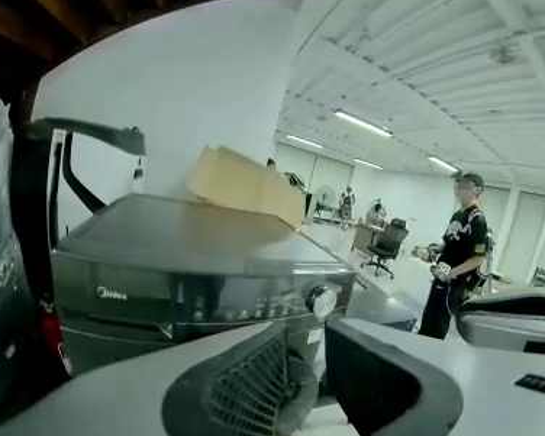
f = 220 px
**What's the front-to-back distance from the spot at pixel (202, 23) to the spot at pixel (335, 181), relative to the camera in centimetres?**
431 cm

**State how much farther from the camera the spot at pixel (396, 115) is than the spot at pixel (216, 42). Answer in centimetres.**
190 cm

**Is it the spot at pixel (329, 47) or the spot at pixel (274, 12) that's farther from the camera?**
the spot at pixel (329, 47)

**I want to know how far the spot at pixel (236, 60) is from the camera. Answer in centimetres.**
130 cm

